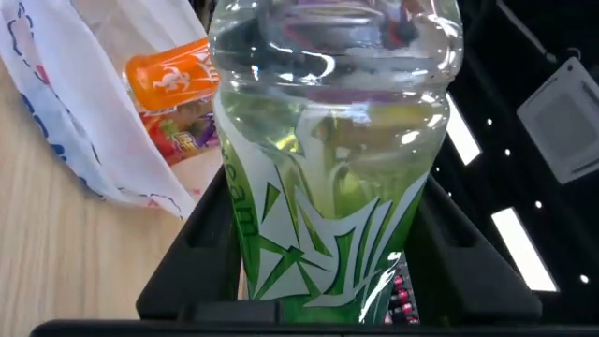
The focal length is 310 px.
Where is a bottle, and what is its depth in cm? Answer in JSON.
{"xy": [338, 68], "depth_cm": 7.0}
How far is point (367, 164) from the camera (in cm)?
7.3
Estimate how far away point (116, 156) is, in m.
0.243
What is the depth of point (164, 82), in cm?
33.9
